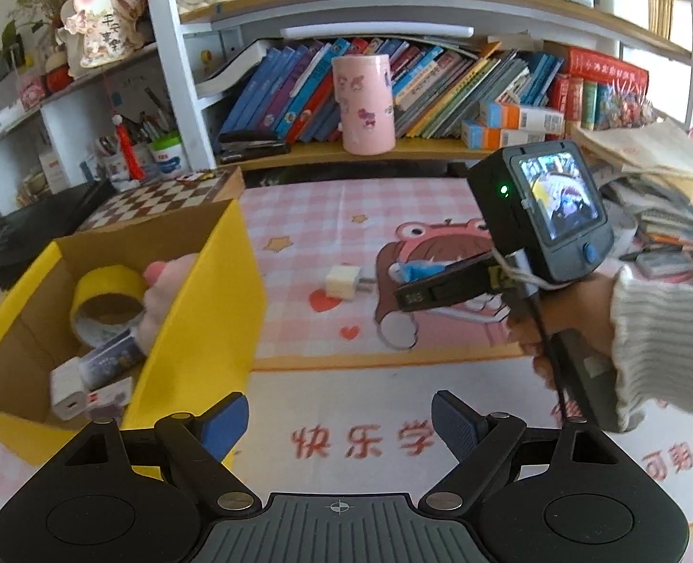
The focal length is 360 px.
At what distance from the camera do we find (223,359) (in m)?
0.233

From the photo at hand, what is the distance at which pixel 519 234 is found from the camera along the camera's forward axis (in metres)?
0.164

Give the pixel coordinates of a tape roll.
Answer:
(107, 297)

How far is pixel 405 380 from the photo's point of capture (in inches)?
10.49

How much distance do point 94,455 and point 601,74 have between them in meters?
0.822

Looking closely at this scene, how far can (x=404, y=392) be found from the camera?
0.259 m

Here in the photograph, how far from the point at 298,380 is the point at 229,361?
61 mm

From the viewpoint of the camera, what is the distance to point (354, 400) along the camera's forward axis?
256 millimetres

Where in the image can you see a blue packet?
[419, 269]

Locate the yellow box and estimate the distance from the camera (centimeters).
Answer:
[207,325], 21.3 centimeters

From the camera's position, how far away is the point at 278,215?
0.493 m

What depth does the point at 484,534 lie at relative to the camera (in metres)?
0.046

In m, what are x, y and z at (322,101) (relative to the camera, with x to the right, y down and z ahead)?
(-0.041, -0.314, 0.563)

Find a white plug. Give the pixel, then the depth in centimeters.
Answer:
[342, 282], 33.2 centimeters

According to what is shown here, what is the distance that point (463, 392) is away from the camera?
252 millimetres

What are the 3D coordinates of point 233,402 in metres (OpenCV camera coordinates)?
(-0.041, 0.044, 0.120)

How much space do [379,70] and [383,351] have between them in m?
0.406

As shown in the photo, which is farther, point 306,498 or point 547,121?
point 547,121

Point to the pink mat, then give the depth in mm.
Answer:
(302,230), 453 mm

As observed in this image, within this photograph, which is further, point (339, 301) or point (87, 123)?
point (87, 123)

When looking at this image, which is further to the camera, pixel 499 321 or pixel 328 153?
pixel 328 153

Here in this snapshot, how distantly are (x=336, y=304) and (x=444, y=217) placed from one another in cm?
20.7
